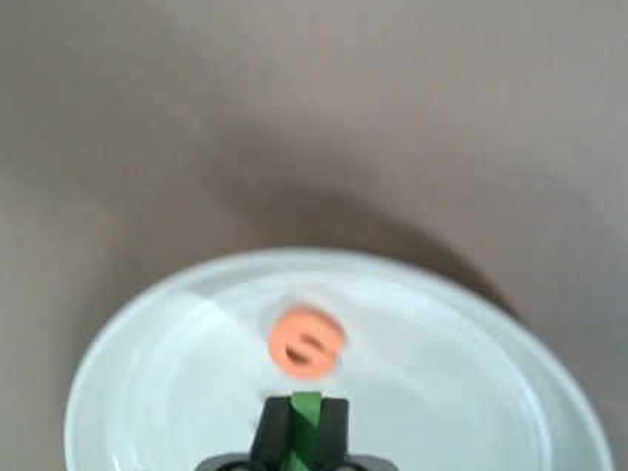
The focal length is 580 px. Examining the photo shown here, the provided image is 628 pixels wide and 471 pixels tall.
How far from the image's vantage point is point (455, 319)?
0.19m

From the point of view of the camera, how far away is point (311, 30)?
0.17 meters

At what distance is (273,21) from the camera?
0.566 ft

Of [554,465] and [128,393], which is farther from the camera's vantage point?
[128,393]

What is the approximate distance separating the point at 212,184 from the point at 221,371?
0.07 m

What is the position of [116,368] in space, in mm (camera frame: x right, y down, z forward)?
(-71, 48, 212)

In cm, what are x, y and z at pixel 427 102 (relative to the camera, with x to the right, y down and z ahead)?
(3.5, -4.1, 17.3)

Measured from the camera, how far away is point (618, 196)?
0.17 m

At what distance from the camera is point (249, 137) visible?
7.36 inches

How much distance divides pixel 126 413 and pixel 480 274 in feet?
0.47

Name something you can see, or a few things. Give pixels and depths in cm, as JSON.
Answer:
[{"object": "beige plate", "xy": [461, 387], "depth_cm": 20.1}]

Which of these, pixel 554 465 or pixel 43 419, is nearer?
pixel 554 465

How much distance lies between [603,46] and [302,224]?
10.7 centimetres

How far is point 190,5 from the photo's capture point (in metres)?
0.17

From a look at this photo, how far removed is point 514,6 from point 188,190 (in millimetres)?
118

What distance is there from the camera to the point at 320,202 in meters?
0.19

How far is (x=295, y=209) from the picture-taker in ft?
0.63

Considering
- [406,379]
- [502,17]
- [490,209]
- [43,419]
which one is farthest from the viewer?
[43,419]
